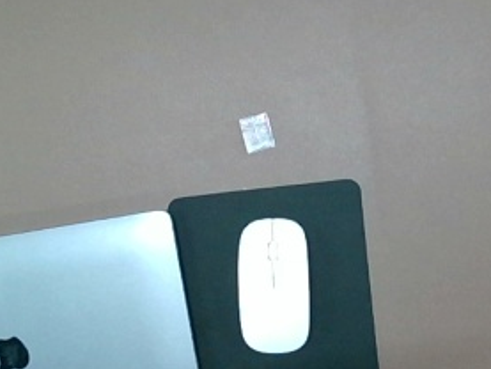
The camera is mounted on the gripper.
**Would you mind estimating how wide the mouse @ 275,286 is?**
6 cm

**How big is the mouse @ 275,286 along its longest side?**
11 cm

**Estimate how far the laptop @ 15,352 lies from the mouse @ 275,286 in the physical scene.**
23 cm

